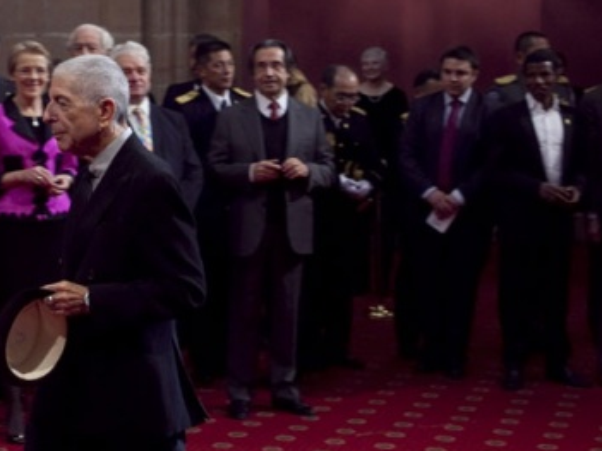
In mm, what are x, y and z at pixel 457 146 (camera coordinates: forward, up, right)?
(7898, 356, 704)

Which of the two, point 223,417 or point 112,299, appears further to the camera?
point 223,417

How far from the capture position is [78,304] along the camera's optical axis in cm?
376

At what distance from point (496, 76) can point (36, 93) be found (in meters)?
8.39

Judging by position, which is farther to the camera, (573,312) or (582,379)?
(573,312)

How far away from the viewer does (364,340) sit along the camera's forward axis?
29.4 feet

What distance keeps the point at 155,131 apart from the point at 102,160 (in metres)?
3.25

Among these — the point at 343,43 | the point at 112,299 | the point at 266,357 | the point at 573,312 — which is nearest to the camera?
the point at 112,299

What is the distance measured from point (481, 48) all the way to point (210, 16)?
420 centimetres

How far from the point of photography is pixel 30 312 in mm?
3803

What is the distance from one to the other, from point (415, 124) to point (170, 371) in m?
4.26

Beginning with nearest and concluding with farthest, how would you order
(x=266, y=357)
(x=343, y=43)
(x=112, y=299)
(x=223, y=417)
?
(x=112, y=299), (x=223, y=417), (x=266, y=357), (x=343, y=43)

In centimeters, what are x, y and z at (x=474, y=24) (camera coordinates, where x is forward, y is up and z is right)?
(1450, 166, 143)

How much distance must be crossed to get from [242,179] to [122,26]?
379cm

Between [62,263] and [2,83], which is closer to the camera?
[62,263]

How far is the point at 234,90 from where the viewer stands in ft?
26.0

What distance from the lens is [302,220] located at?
702 centimetres

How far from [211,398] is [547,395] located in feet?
4.78

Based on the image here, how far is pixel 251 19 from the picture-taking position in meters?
11.5

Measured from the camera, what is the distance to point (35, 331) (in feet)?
12.5

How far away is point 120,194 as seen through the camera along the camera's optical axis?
3.83m

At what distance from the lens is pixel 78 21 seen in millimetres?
10564

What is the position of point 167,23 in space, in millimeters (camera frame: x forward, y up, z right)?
(10530, 1226, -810)
